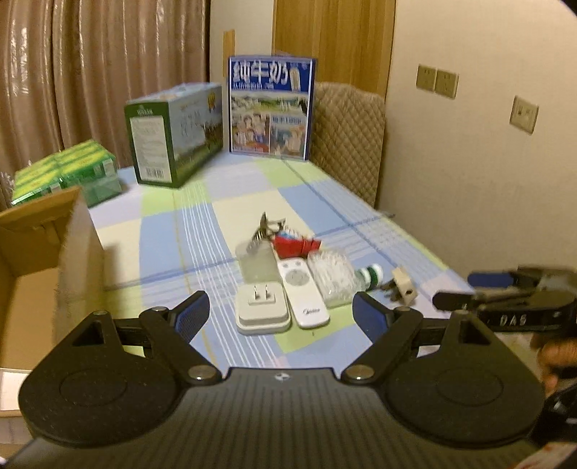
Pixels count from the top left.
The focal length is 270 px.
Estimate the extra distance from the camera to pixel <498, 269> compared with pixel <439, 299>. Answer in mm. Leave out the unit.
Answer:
472
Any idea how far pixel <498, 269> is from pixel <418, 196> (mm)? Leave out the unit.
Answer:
419
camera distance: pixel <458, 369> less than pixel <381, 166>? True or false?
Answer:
True.
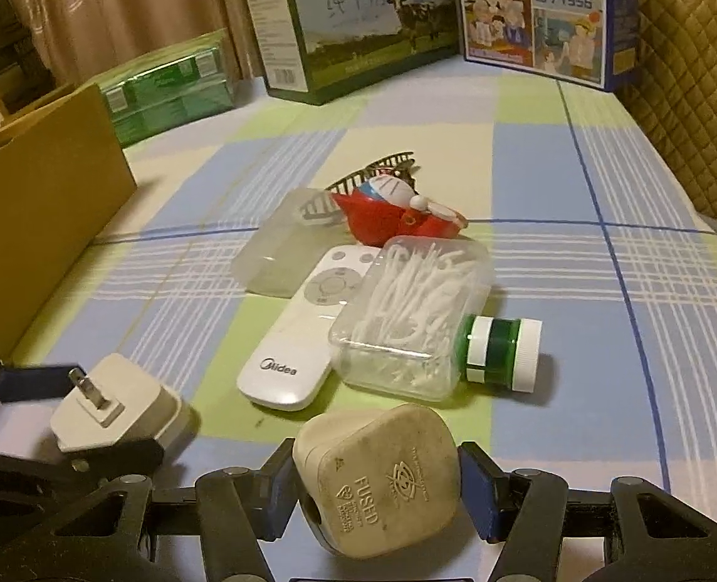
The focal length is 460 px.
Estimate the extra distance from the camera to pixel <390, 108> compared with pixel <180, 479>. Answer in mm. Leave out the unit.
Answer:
299
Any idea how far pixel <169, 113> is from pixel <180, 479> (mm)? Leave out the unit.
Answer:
543
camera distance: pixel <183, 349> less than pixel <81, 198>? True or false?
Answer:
True.
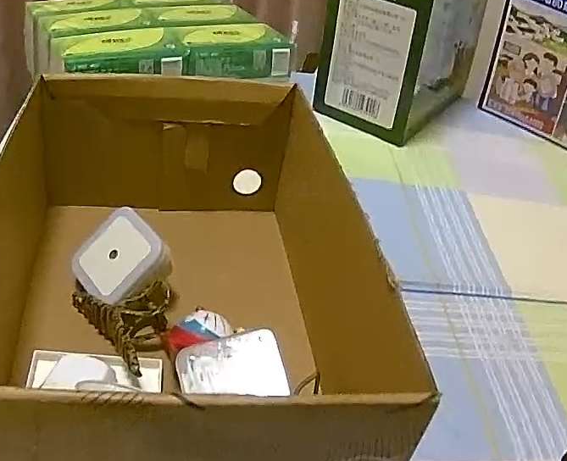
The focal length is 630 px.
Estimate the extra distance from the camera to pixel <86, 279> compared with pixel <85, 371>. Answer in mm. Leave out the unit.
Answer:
70
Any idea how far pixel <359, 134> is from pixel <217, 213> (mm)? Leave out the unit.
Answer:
264
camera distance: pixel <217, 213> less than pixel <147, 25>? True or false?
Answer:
True.
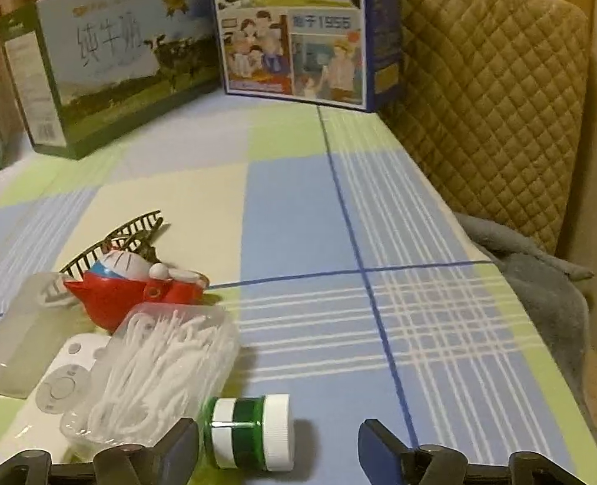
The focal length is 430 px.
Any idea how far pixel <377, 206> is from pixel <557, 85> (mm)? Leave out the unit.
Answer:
503
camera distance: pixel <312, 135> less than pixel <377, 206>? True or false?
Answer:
False.
